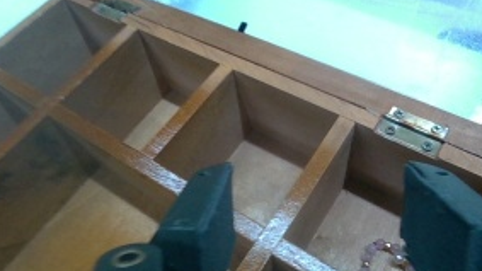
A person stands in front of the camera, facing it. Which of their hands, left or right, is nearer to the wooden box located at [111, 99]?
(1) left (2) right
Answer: (2)
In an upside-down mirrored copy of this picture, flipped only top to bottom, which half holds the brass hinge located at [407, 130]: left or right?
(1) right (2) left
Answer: (1)
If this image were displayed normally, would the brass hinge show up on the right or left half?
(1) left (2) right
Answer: (2)
